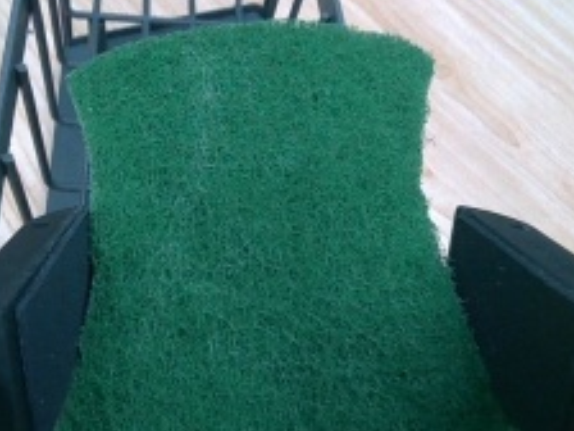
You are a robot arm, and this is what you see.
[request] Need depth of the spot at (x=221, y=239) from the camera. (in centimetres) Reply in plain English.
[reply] The spot at (x=221, y=239) appears at a camera distance of 9.1 centimetres.
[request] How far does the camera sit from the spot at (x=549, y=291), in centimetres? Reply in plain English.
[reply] In camera coordinates, the spot at (x=549, y=291) has a depth of 7.9 centimetres.
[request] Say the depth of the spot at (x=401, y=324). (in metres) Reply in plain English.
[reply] The camera is separated from the spot at (x=401, y=324) by 0.092 metres.
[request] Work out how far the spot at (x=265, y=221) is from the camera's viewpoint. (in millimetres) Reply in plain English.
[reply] From the lens, the spot at (x=265, y=221) is about 93 millimetres away.
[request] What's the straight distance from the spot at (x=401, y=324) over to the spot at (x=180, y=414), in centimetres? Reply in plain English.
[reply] The direct distance between the spot at (x=401, y=324) and the spot at (x=180, y=414) works out to 3.8 centimetres.
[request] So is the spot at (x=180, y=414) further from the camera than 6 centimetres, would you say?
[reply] yep
